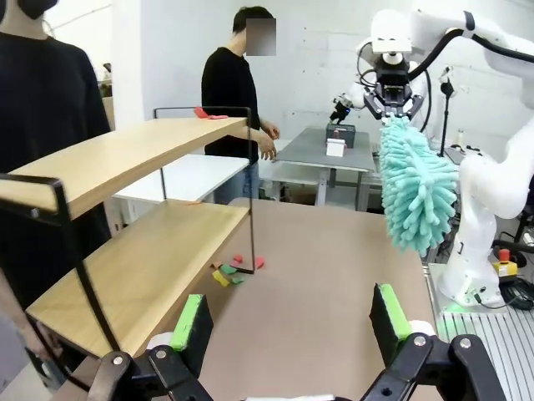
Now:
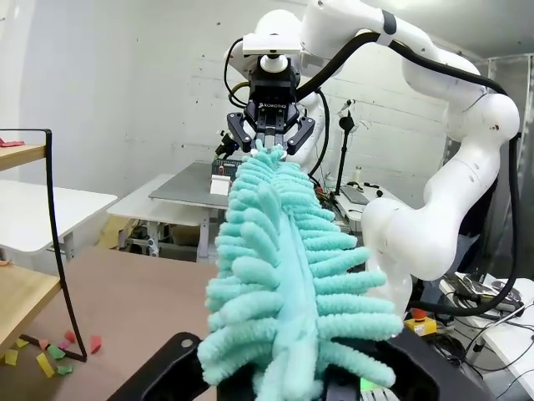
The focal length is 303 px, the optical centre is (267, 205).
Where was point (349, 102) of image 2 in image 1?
[447, 69]
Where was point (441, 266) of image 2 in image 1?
[517, 207]
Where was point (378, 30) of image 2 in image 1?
[462, 27]
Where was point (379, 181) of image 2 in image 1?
[480, 145]
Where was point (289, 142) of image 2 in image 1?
[407, 112]
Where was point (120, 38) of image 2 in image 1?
[223, 18]
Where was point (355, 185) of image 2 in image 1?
[458, 147]
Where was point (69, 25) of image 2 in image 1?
[175, 11]
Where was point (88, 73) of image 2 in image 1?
[199, 53]
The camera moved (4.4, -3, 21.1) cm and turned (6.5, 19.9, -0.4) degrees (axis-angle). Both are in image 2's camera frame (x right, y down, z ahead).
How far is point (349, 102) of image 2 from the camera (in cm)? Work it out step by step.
Match in image 1: (447, 69)
Lens distortion: too large to triangulate
Depth by eye ~ 193.5 cm
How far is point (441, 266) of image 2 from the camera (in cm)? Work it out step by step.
Match in image 1: (517, 207)
Lens distortion: too large to triangulate
Depth by eye ~ 46.7 cm
